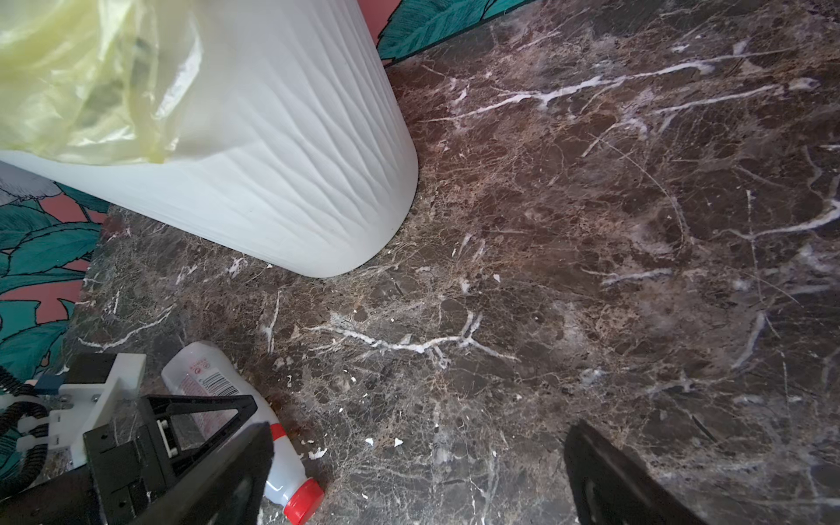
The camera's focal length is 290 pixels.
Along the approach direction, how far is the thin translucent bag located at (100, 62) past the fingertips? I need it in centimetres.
6.2 centimetres
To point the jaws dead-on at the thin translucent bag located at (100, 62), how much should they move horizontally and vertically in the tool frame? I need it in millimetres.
114 millimetres left, 103 millimetres up
